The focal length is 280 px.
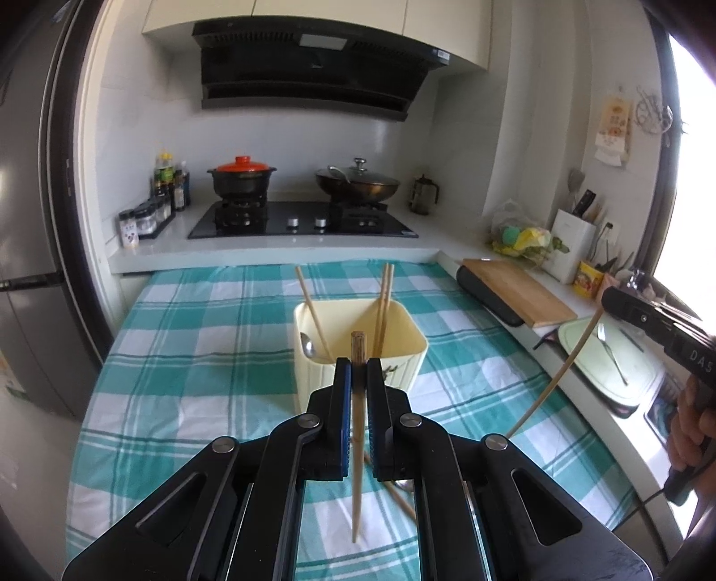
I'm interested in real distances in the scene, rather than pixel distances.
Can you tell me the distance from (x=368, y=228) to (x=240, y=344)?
2.024ft

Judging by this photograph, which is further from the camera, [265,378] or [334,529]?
[265,378]

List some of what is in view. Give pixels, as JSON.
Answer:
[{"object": "spoon", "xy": [308, 344]}, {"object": "single chopstick", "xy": [357, 469]}]

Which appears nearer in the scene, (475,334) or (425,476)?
(425,476)

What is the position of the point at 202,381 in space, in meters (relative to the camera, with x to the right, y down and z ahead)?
(-0.243, 0.135, 0.376)

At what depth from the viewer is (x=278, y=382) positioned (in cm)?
40.6

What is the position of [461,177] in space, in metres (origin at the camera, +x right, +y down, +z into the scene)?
(0.440, -0.496, 1.020)

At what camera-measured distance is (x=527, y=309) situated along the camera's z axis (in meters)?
0.547

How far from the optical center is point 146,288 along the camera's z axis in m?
0.552

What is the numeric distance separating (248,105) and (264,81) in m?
0.122

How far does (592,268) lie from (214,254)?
1.195 metres

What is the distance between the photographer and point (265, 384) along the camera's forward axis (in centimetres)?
39.8

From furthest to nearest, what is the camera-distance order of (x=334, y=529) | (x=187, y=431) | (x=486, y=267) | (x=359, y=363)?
(x=486, y=267), (x=187, y=431), (x=334, y=529), (x=359, y=363)

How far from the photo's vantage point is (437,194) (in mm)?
1187

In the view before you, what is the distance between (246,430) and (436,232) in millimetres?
937

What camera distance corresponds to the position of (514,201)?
91.5 centimetres

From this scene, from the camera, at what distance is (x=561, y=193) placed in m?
0.770

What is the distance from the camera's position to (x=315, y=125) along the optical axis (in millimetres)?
1043
